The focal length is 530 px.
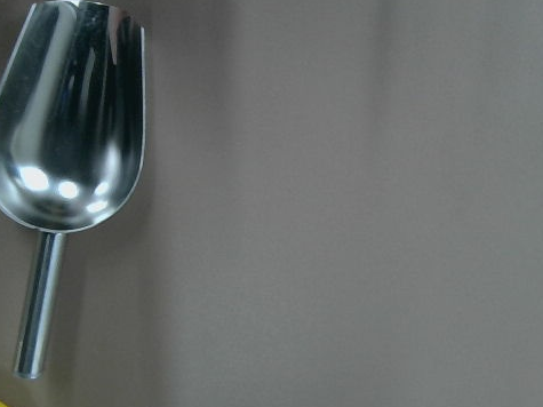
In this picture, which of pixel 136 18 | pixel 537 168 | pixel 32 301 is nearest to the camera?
pixel 32 301

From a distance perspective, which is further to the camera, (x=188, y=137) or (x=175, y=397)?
(x=175, y=397)

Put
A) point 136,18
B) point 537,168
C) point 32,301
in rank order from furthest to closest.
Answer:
1. point 537,168
2. point 136,18
3. point 32,301

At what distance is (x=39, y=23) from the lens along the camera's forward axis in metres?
0.324

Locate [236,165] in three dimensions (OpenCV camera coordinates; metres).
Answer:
(-0.024, -0.026, 0.362)

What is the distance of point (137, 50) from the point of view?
0.330 meters

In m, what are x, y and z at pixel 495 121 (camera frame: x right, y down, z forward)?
(0.152, -0.055, 0.362)

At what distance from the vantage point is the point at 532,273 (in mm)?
380

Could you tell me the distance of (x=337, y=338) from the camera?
0.383 metres

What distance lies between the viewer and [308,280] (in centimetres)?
37.6

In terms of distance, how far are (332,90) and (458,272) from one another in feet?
0.516

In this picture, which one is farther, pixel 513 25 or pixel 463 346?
pixel 463 346

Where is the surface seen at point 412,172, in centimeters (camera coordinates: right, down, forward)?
(9.7, -2.2, 36.6)

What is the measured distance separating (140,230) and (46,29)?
0.140 meters

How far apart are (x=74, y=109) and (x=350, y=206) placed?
7.50 inches

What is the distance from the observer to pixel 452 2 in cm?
34.9

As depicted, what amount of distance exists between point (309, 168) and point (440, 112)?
0.314 ft

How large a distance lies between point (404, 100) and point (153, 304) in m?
0.224

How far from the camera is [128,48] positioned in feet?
1.088

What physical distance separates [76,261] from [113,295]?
0.036 m

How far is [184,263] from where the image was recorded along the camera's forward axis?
372 millimetres

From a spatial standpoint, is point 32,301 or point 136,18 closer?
point 32,301

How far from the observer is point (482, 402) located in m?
0.394
